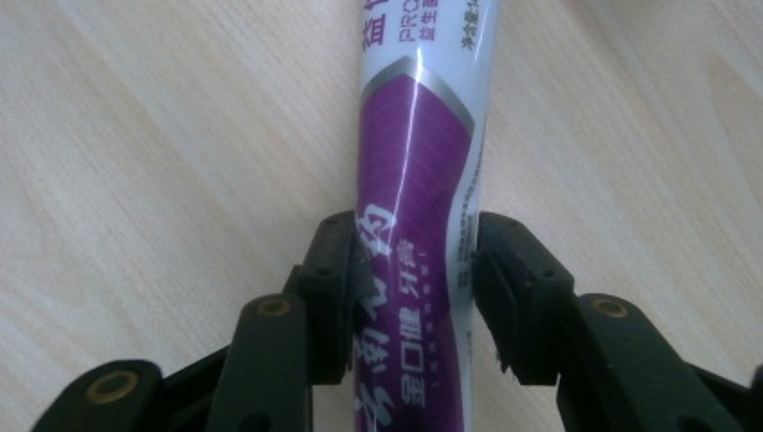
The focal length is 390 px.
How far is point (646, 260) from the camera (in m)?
0.13
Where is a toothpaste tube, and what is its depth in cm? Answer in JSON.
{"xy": [427, 36], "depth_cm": 8.0}
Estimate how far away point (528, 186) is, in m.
0.12
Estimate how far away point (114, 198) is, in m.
0.11
